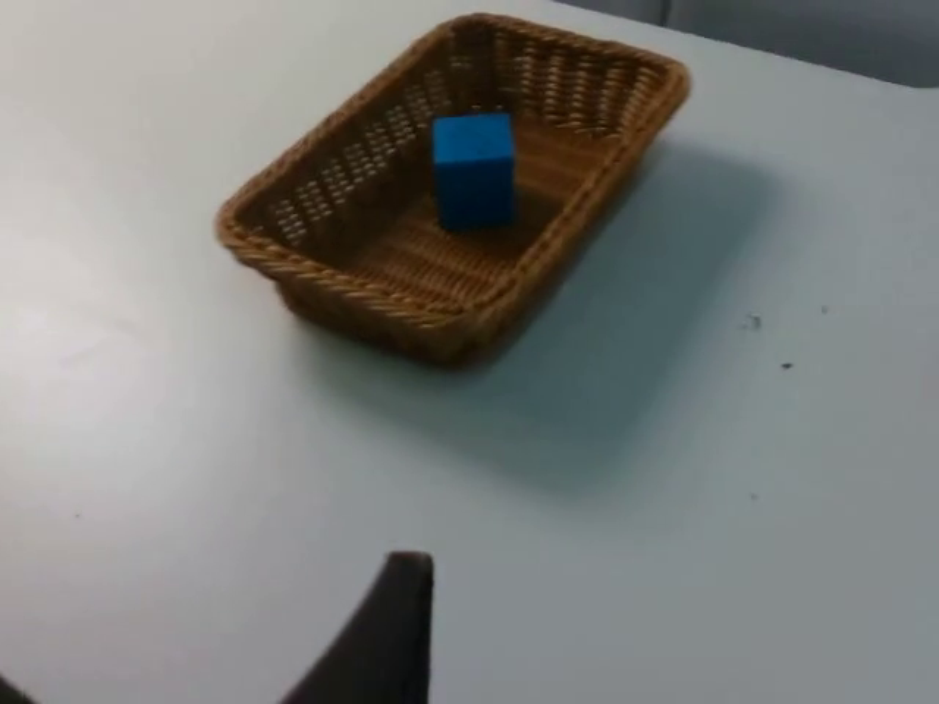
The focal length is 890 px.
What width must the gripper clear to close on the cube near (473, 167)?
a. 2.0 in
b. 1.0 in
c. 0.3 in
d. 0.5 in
a

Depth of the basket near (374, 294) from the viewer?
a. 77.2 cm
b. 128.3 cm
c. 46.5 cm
c

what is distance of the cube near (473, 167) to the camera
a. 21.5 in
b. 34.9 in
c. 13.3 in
a

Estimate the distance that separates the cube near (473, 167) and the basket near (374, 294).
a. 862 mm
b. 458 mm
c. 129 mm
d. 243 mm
c

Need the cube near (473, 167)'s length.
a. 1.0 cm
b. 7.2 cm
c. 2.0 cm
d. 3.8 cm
b

